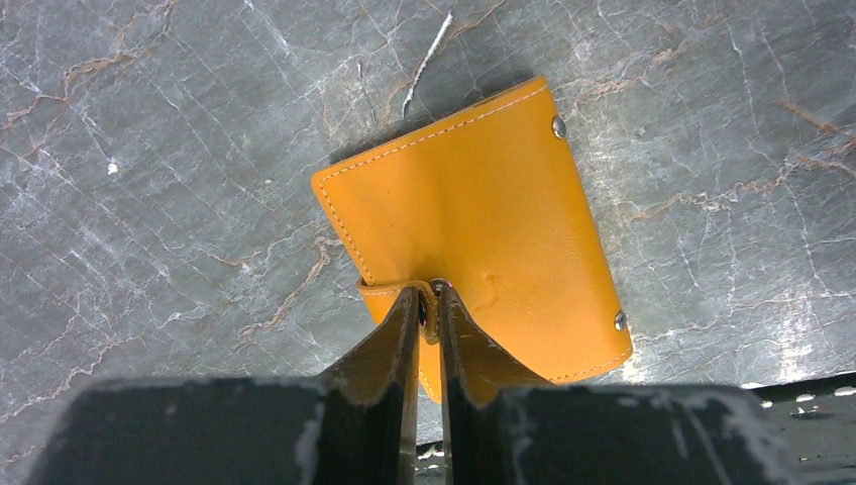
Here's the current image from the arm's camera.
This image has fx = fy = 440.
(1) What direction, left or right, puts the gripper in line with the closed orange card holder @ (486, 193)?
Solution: right
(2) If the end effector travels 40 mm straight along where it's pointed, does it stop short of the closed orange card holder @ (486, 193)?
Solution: No
